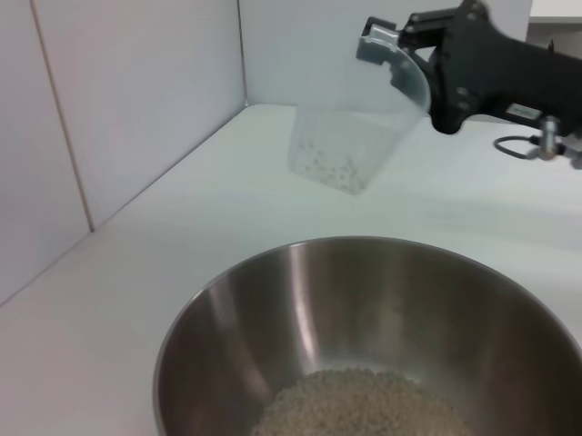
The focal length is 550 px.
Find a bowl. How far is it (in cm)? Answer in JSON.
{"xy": [364, 290], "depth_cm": 40.4}
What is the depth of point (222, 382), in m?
0.355
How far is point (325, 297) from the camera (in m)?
0.405
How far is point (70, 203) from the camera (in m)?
0.541
